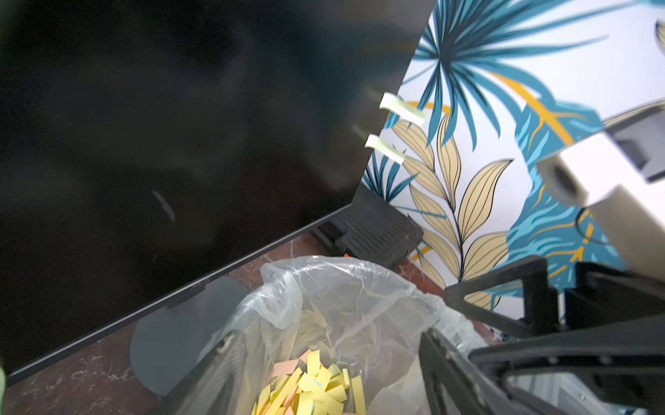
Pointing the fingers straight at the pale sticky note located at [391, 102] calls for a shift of 8.9 centimetres right and 6.1 centimetres up.
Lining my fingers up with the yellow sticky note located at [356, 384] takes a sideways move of 3.6 centimetres right.
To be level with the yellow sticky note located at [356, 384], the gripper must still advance 12.7 centimetres.
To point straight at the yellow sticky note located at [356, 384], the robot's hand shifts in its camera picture down.
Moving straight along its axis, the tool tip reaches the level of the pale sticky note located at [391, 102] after 31.5 centimetres.
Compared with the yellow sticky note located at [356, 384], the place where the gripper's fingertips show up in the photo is higher.
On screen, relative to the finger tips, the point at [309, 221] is higher.
